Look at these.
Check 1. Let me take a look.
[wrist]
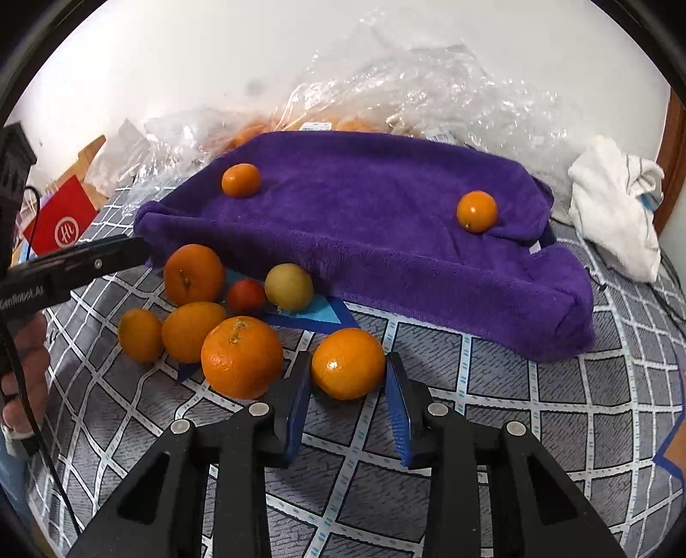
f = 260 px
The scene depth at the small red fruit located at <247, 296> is 14.2 cm.
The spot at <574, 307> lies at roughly 10.1 cm from the camera.
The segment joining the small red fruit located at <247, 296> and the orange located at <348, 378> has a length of 7.5 cm.
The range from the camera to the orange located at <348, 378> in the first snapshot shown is 10.4 cm.
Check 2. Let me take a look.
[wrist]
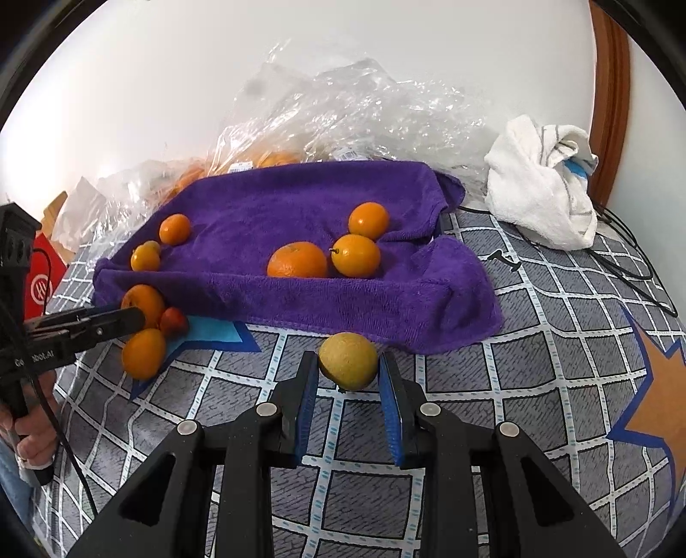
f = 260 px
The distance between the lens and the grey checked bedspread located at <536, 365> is 12.2 cm.
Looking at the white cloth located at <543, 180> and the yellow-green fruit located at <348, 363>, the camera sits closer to the yellow-green fruit.
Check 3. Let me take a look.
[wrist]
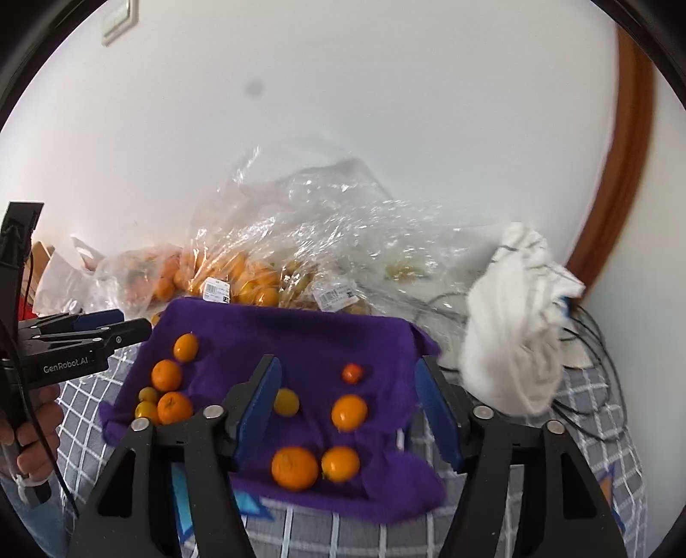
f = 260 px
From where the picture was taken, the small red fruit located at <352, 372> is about 26.8 cm away.
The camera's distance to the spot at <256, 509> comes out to 17.3 cm.
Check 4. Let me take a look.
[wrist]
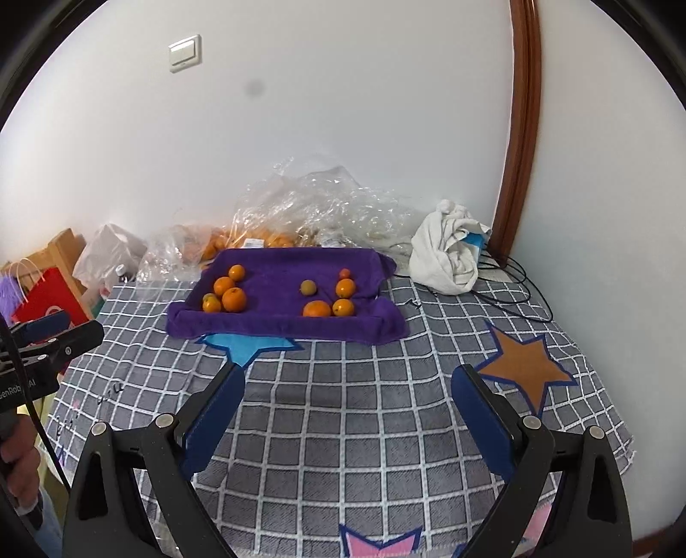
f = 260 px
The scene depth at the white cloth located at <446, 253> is 44.3 cm.
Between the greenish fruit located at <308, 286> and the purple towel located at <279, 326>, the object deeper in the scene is the greenish fruit.
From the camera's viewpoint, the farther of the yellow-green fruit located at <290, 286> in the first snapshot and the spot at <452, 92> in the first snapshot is the spot at <452, 92> in the first snapshot.
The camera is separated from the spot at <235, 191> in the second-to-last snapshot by 33.8 cm.
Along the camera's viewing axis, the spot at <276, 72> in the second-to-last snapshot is 23.6 cm out.
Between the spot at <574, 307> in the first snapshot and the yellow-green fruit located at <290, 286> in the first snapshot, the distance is 15.5 cm.
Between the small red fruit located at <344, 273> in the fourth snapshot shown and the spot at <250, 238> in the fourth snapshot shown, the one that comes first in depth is the small red fruit located at <344, 273> in the fourth snapshot shown.
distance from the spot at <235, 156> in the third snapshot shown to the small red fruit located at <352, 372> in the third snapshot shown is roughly 32.5 cm
